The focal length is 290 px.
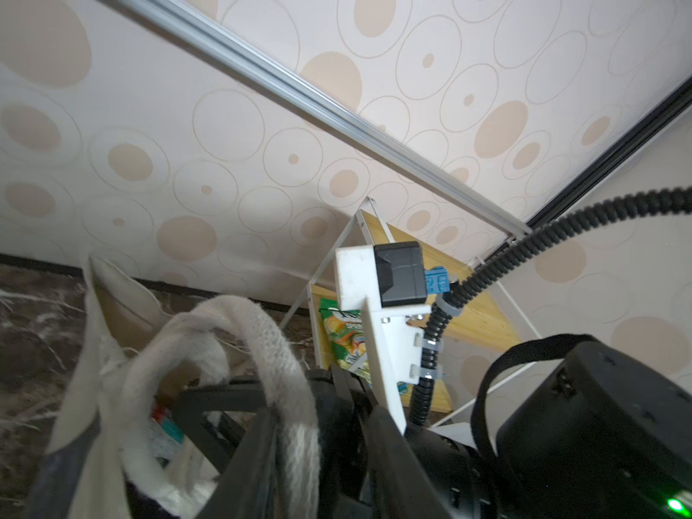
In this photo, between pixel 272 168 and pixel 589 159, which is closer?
pixel 272 168

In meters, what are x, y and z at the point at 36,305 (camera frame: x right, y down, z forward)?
(-0.468, 0.064, 0.397)

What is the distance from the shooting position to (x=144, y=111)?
37.9 cm

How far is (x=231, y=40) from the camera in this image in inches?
13.15

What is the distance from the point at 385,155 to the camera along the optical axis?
0.504m

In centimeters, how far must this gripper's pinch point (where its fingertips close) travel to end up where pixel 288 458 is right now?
2.3

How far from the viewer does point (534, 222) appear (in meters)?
0.813

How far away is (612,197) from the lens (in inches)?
28.57

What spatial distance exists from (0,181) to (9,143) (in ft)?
0.209

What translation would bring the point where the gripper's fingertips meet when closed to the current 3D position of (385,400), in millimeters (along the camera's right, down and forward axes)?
(27, 11, 46)

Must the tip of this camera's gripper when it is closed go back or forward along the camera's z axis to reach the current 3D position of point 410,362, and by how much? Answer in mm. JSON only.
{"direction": "forward", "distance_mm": 68}

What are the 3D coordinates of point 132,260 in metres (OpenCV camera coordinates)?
(-0.408, 0.001, 0.518)

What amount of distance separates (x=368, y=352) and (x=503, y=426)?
0.240 ft

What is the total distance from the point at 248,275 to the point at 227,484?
24.51 inches

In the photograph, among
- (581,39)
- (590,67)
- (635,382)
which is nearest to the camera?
(635,382)

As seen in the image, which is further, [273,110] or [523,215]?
[523,215]

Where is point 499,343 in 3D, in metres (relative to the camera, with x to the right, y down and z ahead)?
(0.218, 0.114, 0.437)

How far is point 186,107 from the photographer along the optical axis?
1.292 feet

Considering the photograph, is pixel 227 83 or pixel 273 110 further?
pixel 273 110

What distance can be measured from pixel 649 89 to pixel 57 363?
3.741ft

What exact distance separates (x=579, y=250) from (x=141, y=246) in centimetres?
97.1

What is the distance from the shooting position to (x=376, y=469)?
0.066 meters

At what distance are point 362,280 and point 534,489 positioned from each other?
107 millimetres

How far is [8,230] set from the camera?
0.412 metres

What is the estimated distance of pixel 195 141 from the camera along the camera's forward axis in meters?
0.426

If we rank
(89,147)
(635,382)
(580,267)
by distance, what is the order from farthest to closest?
(580,267) → (89,147) → (635,382)

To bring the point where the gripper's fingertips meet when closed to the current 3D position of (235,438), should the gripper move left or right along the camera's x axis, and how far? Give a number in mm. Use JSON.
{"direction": "left", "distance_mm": 50}
